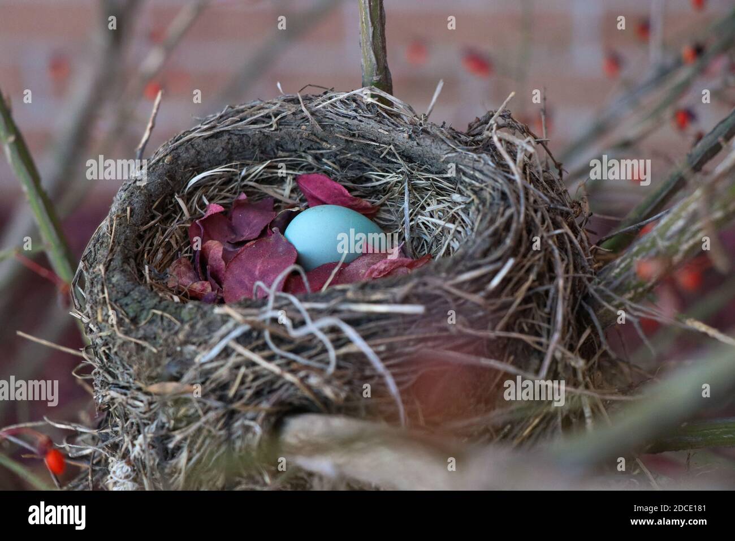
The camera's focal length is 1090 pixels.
Measure the straight-line distance from the red leaf at pixel <379, 267> to the twig at pixel <148, 127>. (Unit: cm) Roughly is fine. Answer in a sentence.
That's roughly 7 cm.
Please, the length of the blue egg? (Unit: cm) Roughly is fine. Tell me briefly.
Roughly 3 cm.
Calculate the distance from the blue egg at pixel <330, 235> to the pink petal at pixel <331, 193>. (Unit: cm) Roughly is fine. Tell me briefly.
Roughly 2 cm in a straight line.
